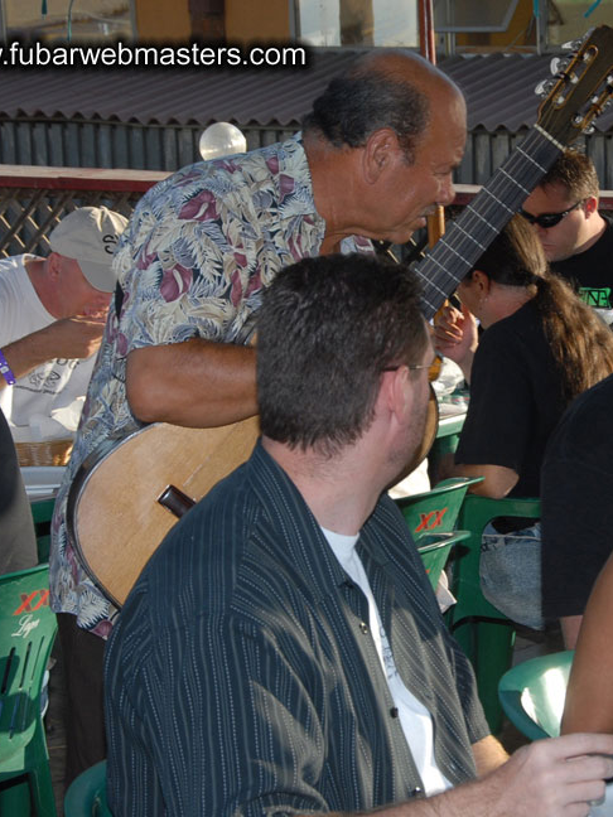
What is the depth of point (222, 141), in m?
7.36
